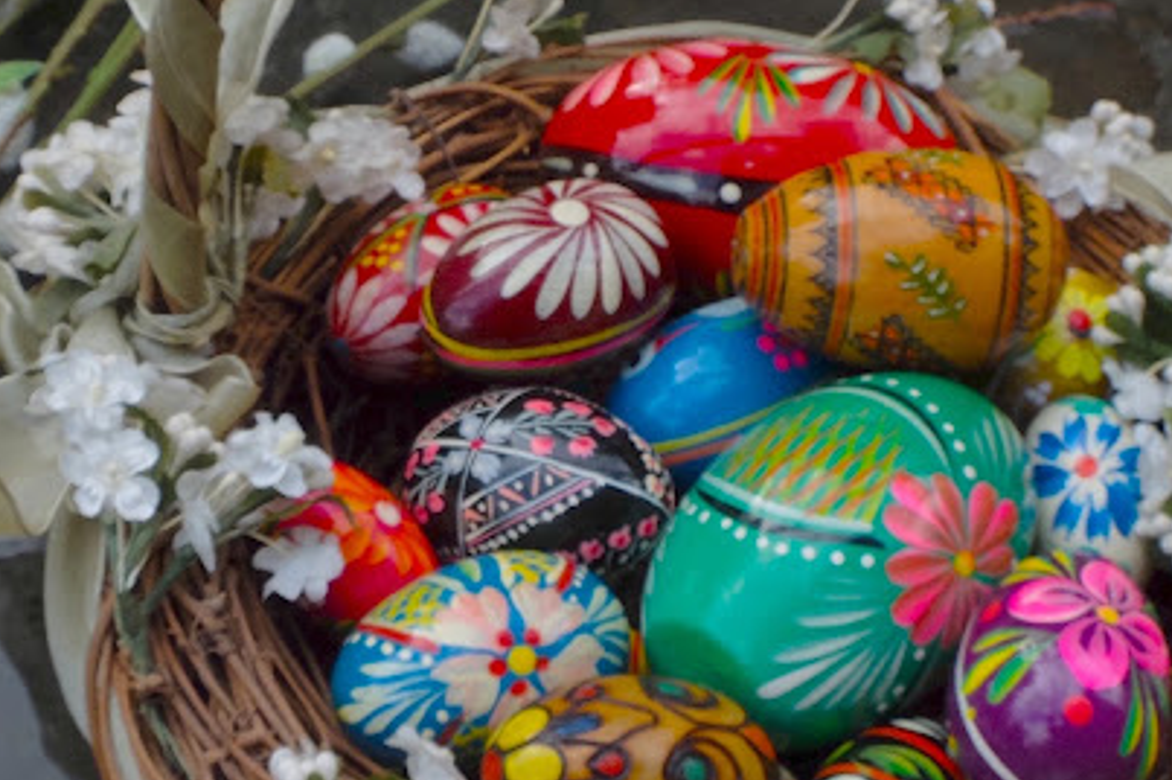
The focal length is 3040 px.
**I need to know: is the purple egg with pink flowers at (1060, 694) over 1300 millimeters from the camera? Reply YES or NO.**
NO

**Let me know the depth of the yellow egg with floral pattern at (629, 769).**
Approx. 595 millimeters

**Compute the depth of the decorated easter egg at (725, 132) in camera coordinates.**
Approx. 692 millimeters

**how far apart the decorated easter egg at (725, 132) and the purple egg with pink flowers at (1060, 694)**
Approx. 163 millimeters

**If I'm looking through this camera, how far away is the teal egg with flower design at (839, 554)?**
Approx. 625 millimeters

